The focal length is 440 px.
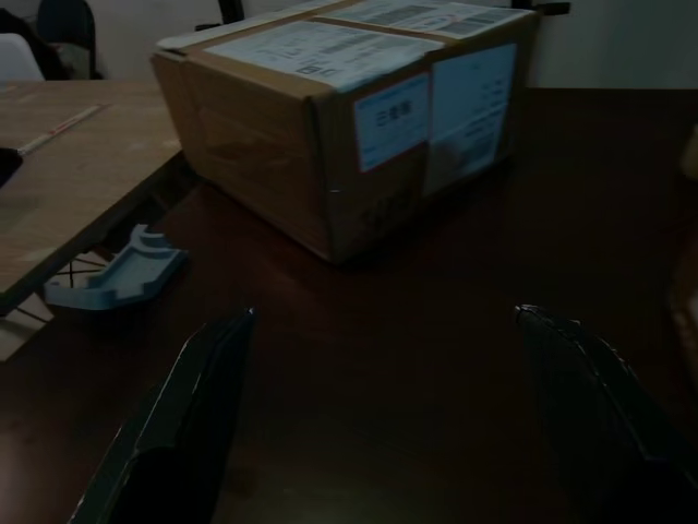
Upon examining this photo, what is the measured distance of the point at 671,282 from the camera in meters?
0.248

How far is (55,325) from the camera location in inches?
11.45

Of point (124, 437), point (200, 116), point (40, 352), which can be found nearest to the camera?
point (124, 437)

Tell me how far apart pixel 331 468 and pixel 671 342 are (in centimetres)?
17.4

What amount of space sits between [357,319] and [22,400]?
0.611 ft

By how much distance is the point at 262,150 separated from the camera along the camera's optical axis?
30.4 cm

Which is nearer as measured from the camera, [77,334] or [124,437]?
[124,437]

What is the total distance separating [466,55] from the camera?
30.3cm

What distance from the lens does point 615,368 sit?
0.248 feet

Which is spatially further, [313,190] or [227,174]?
[227,174]

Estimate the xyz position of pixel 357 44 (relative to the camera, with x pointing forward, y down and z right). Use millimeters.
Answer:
(301, -145, 6)

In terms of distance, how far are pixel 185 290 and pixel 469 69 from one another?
0.250 meters

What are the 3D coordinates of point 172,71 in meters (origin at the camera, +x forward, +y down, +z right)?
(0.351, -0.147, -0.139)

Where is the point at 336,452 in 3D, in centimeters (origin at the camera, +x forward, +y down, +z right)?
(19.1, 8.4, -0.5)

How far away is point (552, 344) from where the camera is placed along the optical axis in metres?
0.090

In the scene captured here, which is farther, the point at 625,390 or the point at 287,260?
the point at 287,260

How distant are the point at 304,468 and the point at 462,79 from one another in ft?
0.872

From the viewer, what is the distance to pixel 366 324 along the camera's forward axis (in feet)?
0.829

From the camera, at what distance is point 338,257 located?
30.0 centimetres

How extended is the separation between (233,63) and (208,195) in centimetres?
14.9

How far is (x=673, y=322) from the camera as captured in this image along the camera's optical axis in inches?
8.85

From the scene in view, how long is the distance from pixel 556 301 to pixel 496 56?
0.191m

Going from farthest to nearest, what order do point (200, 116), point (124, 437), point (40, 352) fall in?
point (200, 116) → point (40, 352) → point (124, 437)
